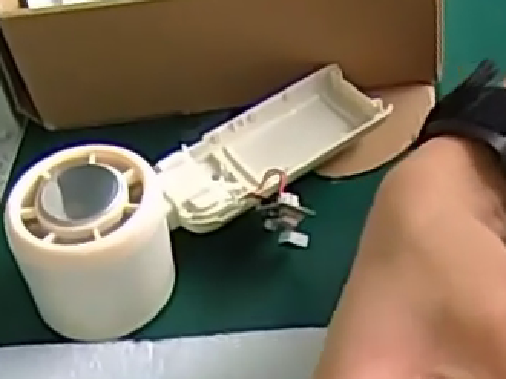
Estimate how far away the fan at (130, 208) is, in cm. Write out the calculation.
Edge pixels: (41, 318), (337, 64)
Physical size ≈ 15.7 cm
Apparent size = sqrt((337 - 41)^2 + (318 - 64)^2) = 390 px
Focal length ≈ 900 px
Distance from the camera = focal length * physical size / apparent size = 900 * 15.7 / 390 = 36.2 cm
